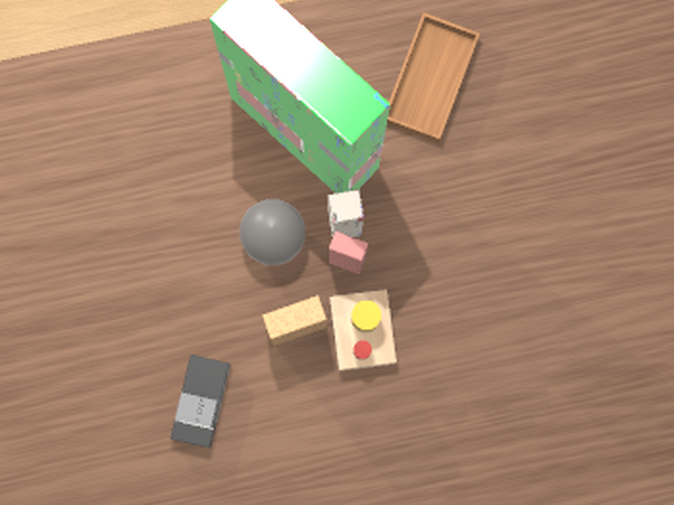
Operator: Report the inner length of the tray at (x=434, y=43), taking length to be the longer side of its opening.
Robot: approximately 97 mm
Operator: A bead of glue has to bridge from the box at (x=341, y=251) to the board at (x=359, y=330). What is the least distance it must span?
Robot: approximately 18 mm
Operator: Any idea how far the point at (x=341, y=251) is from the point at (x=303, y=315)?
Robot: approximately 61 mm
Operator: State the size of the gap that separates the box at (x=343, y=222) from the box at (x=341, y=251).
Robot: approximately 6 mm
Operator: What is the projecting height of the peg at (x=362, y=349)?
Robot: approximately 17 mm
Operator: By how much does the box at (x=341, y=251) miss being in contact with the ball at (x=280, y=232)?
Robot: approximately 25 mm
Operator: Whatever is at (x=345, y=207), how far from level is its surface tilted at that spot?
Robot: approximately 0 deg
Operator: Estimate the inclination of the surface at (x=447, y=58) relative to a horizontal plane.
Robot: approximately 0 deg
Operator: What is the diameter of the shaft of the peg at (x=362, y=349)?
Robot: approximately 16 mm
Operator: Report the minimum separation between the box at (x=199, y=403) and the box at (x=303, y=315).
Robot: approximately 41 mm
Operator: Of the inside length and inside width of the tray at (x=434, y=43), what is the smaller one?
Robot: approximately 48 mm
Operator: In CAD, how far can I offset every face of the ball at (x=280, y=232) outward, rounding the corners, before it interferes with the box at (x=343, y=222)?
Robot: approximately 23 mm
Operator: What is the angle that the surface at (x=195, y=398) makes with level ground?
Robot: approximately 0 deg
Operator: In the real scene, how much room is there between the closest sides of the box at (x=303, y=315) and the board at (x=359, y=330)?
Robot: approximately 6 mm
